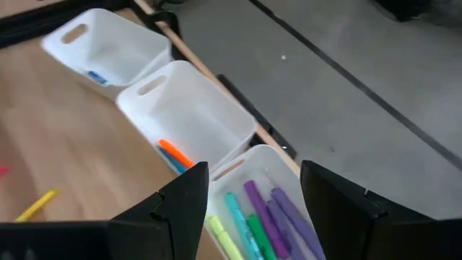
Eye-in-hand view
Comparing distances from the fingertips to the orange marker at (170,149) and to the blue marker at (247,238), the shorter one belongs to the blue marker.
Along where the gripper points, the separation between its tips and the yellow marker at (40,202) is 19 cm.
Distance from the claw tips to the green marker at (254,222) is estimated at 26 cm.
The horizontal and vertical correction to target the yellow marker at (40,202) is 30 cm to the left and 16 cm down.
